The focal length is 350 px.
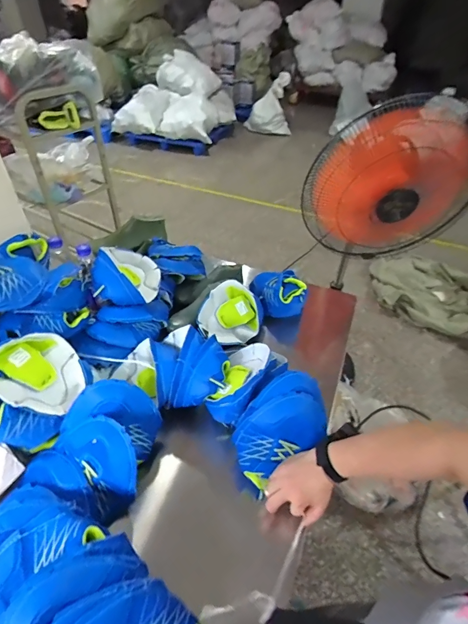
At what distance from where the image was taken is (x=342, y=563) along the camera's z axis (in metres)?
1.187

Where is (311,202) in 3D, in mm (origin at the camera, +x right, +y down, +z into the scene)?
(239, -334, 1065)

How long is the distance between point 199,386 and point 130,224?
2.202 ft

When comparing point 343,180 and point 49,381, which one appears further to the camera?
point 343,180

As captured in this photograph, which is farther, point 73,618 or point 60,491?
point 60,491

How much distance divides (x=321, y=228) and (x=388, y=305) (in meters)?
1.184

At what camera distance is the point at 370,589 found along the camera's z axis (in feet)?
3.754

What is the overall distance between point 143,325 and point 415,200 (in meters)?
0.774

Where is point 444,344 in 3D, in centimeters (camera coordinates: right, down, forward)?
(113.5, 17.6, 187.1)

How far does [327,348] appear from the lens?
114.8cm

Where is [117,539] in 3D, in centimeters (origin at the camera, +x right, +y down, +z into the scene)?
(-16.4, 31.7, 48.8)

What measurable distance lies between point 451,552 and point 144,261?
140.8 cm

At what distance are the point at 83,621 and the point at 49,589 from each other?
0.055 meters

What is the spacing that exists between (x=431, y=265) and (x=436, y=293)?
37.4 cm

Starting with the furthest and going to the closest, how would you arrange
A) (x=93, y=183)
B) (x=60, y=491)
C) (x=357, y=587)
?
(x=93, y=183), (x=357, y=587), (x=60, y=491)

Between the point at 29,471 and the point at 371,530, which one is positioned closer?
the point at 29,471

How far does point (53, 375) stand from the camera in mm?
645

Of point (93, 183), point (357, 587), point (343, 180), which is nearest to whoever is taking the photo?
point (343, 180)

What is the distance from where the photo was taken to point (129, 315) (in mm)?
810

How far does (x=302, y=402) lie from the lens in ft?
2.012

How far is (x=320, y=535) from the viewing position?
124.3 centimetres

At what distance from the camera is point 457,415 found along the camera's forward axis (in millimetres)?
1571

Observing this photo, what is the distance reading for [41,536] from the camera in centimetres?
48.3
